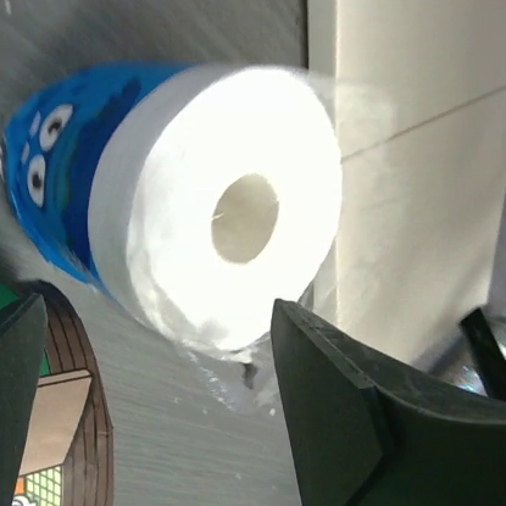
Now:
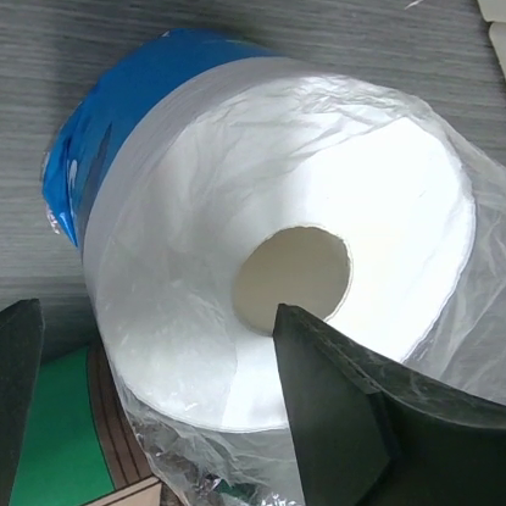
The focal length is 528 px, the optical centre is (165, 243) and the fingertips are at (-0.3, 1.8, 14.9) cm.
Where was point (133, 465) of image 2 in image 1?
[70, 355]
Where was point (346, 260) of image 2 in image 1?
[274, 195]
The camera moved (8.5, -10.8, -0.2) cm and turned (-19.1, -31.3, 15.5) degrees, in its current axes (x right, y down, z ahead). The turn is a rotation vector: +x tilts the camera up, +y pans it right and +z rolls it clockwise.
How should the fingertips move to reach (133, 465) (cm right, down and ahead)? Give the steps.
In image 1: (70, 355)
Lens distortion: small
Without the rotation = (70, 355) rotated by (19.1, 31.3, -15.5) degrees = (378, 157)
Shift in y = 157 - 465 = -308 px
Pixels from centre = 157 - 243 = -86 px
Depth = (focal length × move down - pixels from centre × move ahead) / shift = (528 × (-10.8) - (-86) × (-0.2)) / (-308) = (-5702.4 - 17.2) / (-308) = -5719.6 / (-308) = 18.6 cm
Right of the camera = (x - centre x) × depth / focal length = (133 - 165) × 18.6 / 528 = -1.1 cm
Down from the camera = (y - centre y) × depth / focal length = (465 - 243) × 18.6 / 528 = 7.8 cm
Offset = (right, down, depth) - fingertips = (-1.1, 7.8, 18.6) - (-0.3, 1.8, 14.9) = (-0.8, 6.0, 3.7) cm
Between the fingers? no
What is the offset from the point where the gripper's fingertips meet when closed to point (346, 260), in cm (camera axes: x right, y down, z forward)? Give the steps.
In image 1: (274, 195)
Lens distortion: small
Without the rotation = (274, 195) rotated by (19.1, 31.3, -15.5) degrees = (638, -147)
Shift in y = -147 - 260 = -407 px
Pixels from centre = -147 - 243 = -390 px
Depth = (focal length × move down - pixels from centre × move ahead) / shift = (528 × (-10.8) - (-390) × (-0.2)) / (-407) = (-5702.4 - 78) / (-407) = -5780.4 / (-407) = 14.2 cm
Right of the camera = (x - centre x) × depth / focal length = (346 - 165) × 14.2 / 528 = 4.9 cm
Down from the camera = (y - centre y) × depth / focal length = (260 - 243) × 14.2 / 528 = 0.5 cm
Offset = (right, down, depth) - fingertips = (4.9, 0.5, 14.2) - (-0.3, 1.8, 14.9) = (5.2, -1.3, -0.7) cm
Between the fingers? no
